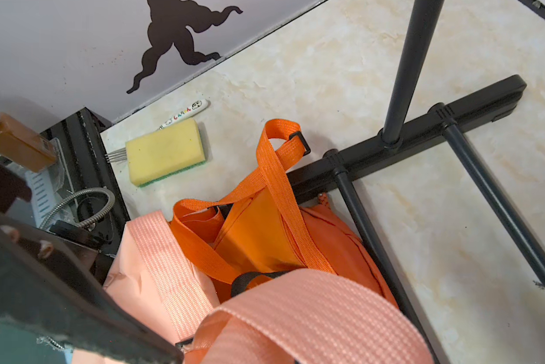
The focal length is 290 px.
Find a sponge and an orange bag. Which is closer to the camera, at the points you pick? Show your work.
Sponge: pixel (162, 152), depth ≈ 44.9 cm
Orange bag: pixel (268, 234), depth ≈ 34.3 cm
Comparison: 34.3 < 44.9
Answer: orange bag
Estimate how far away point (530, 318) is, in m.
0.335
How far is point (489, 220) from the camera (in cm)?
37.5
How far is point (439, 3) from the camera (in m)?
0.227
